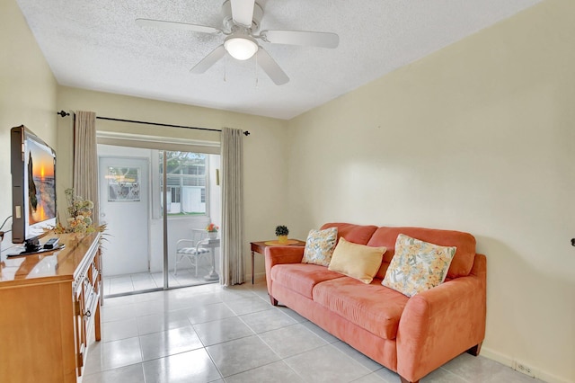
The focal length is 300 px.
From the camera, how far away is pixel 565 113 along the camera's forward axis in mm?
1949

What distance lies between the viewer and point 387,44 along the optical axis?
8.44 feet

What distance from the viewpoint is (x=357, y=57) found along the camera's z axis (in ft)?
9.26

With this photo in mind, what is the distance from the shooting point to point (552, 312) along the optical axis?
201cm

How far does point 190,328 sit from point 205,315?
1.11ft

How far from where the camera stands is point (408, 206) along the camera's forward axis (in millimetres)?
2980

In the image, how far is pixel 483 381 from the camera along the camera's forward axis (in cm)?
203

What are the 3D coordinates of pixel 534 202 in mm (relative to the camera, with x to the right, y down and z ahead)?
(1732, 79, 2086)

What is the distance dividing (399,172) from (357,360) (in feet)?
5.95

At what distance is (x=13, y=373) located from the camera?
1222 millimetres

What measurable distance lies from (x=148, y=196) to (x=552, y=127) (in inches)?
187

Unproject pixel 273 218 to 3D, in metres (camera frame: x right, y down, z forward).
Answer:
(-0.23, 0.45, 4.82)

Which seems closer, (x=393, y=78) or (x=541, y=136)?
(x=541, y=136)

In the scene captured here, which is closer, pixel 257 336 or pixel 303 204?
pixel 257 336

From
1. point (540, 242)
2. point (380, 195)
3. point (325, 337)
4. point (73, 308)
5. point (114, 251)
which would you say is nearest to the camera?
point (73, 308)

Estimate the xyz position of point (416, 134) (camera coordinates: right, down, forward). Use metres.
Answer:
(1.26, -0.56, 2.91)

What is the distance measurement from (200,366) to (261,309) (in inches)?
47.0

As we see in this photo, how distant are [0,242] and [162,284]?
305cm

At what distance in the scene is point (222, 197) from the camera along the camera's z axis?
4.32 metres

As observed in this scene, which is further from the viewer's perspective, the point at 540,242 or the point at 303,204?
the point at 303,204

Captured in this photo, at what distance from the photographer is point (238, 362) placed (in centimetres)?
230

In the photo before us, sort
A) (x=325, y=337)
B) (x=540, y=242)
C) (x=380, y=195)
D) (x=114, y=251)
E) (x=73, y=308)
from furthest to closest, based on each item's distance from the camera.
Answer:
(x=114, y=251)
(x=380, y=195)
(x=325, y=337)
(x=540, y=242)
(x=73, y=308)

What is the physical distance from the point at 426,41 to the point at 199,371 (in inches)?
126
